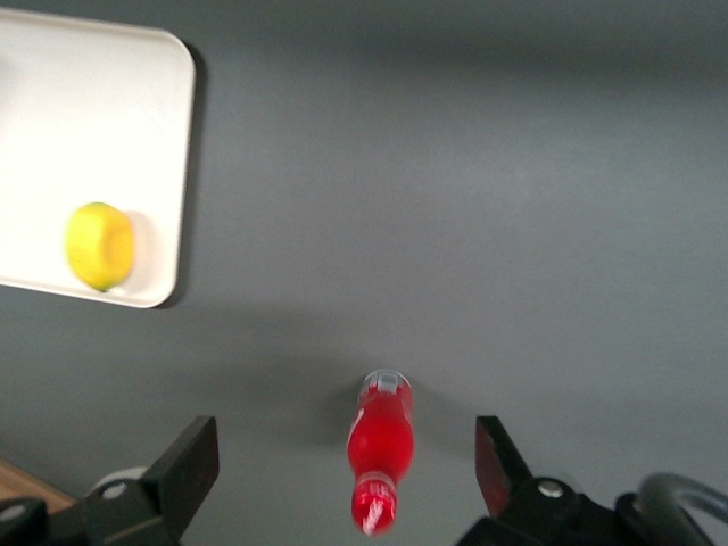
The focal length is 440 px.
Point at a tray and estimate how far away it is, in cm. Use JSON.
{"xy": [97, 93], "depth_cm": 42.4}
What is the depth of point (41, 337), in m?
0.457
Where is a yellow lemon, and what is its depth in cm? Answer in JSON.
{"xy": [99, 233], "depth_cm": 39.3}
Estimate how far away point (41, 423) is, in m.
0.469
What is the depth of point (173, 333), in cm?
44.7
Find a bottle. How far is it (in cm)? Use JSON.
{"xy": [380, 446], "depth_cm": 30.2}
